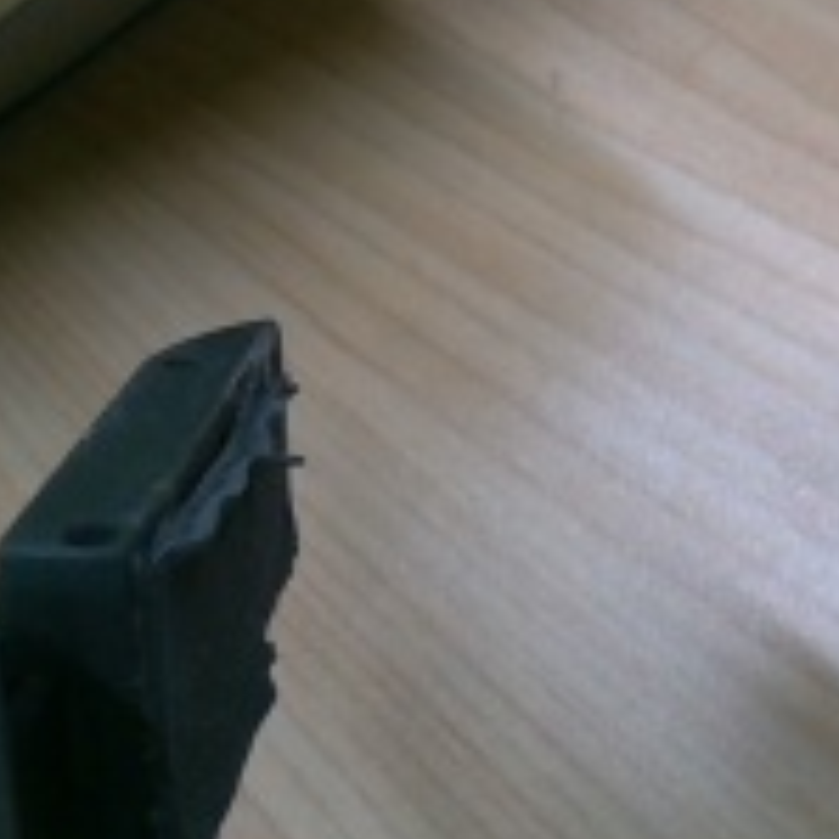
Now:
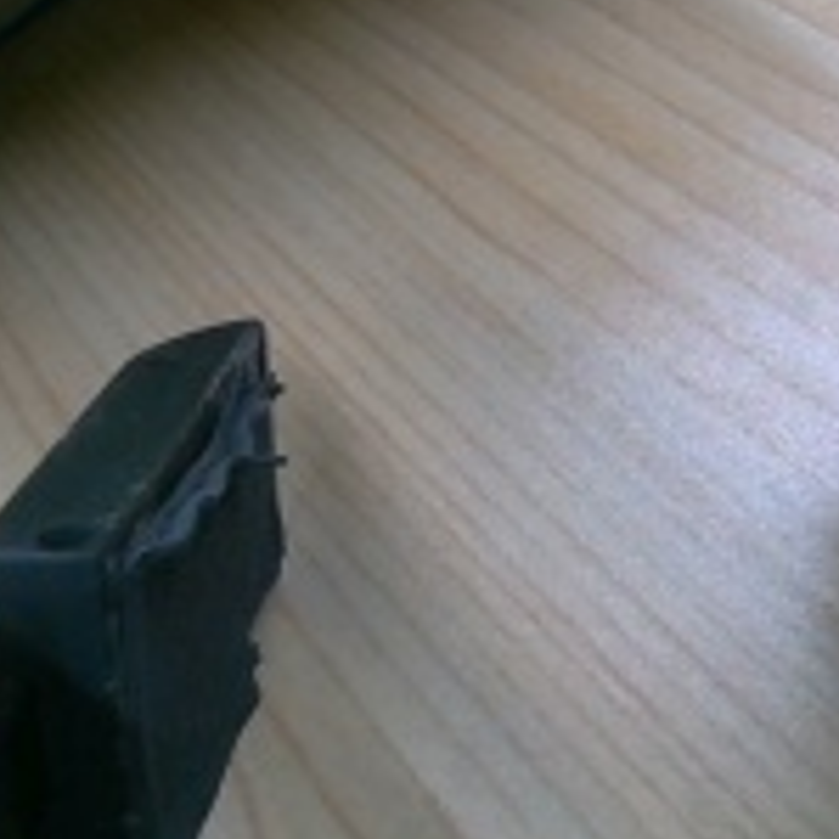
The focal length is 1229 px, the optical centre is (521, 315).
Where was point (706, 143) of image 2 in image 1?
[542, 258]
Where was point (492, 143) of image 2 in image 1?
[353, 265]
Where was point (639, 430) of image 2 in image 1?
[477, 515]
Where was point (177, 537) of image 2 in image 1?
on the gripper
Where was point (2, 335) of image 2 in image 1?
out of view
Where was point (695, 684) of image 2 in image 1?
[521, 736]
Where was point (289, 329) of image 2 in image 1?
hidden
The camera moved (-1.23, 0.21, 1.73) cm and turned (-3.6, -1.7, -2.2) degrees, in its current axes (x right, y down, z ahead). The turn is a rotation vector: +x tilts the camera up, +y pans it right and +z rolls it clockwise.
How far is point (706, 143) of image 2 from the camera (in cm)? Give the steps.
Match in image 1: (542, 258)
Lens distortion: small
With the camera's turn undone = (542, 258) rotated by (3.6, 1.7, 2.2) degrees = (582, 182)
Parallax in x = 582 − 706 = -124 px
Pixels from centre = 582 − 521 = 61 px
Depth = (focal length × move right − pixels from centre × move ahead) / parallax = (1229 × (-1.23) − 61 × 1.73) / (-124) = (-1511.67 − 105.53) / (-124) = -1617.2 / (-124) = 13.0 cm
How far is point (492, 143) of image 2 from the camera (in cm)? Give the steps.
Match in image 1: (353, 265)
Lens distortion: small
With the camera's turn undone = (353, 265) rotated by (3.6, 1.7, 2.2) degrees = (393, 182)
Parallax in x = 393 − 492 = -99 px
Pixels from centre = 393 − 521 = -128 px
Depth = (focal length × move right − pixels from centre × move ahead) / parallax = (1229 × (-1.23) − (-128) × 1.73) / (-99) = (-1511.67 − (-221.44)) / (-99) = -1290.23 / (-99) = 13.0 cm
